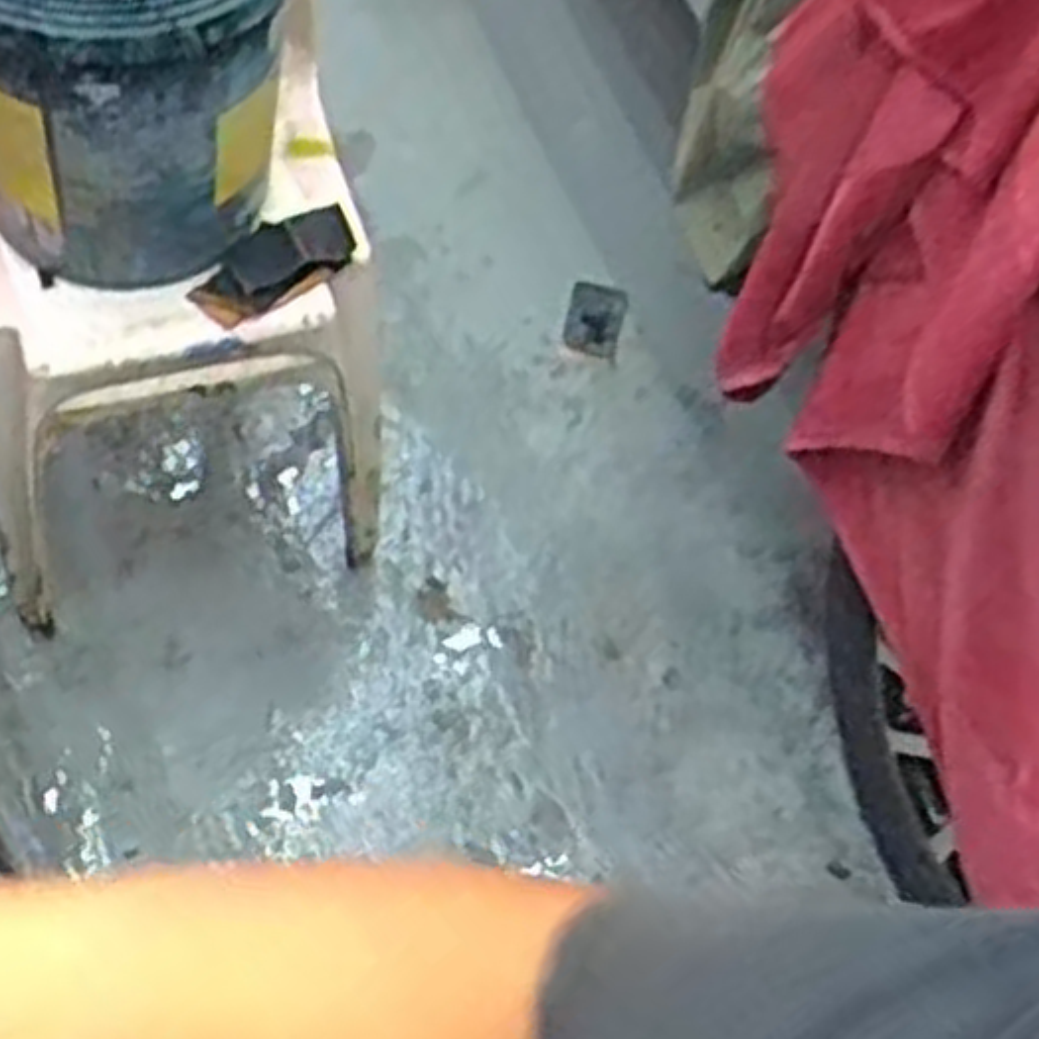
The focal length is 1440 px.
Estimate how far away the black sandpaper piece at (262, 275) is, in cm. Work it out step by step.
Edge pixels: (194, 306), (348, 221)
Actual size ≈ 15.5 cm
Apparent size = √((348 - 194)² + (306 - 221)²) = 176 px
Distance = focal length · actual size / apparent size = 1440 · 15.5 / 176 = 126.8 cm
